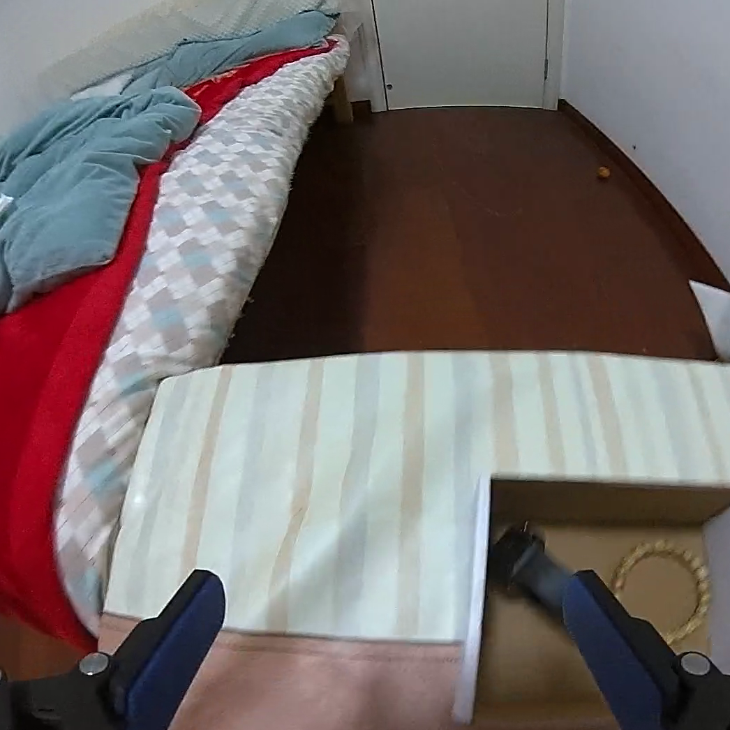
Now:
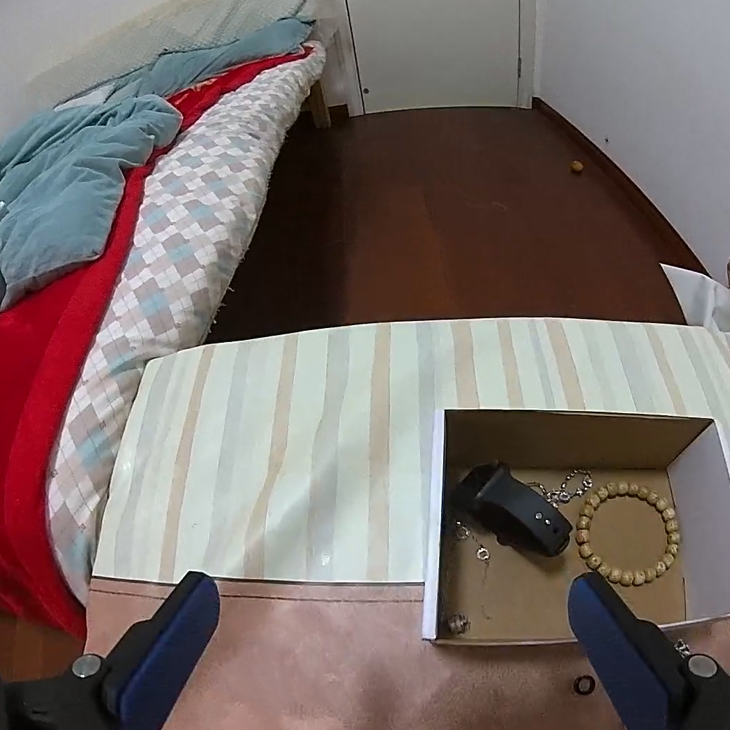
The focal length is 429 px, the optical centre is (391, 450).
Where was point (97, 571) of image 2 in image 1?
[108, 608]
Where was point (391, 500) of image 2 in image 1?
[423, 553]
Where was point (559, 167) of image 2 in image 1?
[585, 174]
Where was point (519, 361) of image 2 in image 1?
[559, 404]
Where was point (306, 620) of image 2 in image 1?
[331, 675]
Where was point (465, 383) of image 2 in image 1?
[503, 426]
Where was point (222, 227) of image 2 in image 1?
[242, 233]
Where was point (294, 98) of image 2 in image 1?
[317, 93]
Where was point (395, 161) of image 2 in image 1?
[418, 161]
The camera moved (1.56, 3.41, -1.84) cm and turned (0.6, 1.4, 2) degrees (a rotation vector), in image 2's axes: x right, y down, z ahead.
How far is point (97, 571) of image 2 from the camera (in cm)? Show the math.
Same point in image 1: (108, 608)
Lens distortion: too large to triangulate
Depth ≈ 27.4 cm
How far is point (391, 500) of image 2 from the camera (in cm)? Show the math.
Same point in image 1: (423, 553)
Lens distortion: small
Without the rotation = (423, 553) rotated by (-0.6, -1.4, -2) degrees = (416, 557)
Parallax in y = 557 − 500 = 57 px
Pixels from centre = 557 − 450 = 107 px
Depth = (focal length × move down − pixels from centre × move ahead) / parallax = (429 × 3.41 − 107 × (-1.84)) / 57 = (1462.89 − (-196.88)) / 57 = 1659.77 / 57 = 29.1 cm
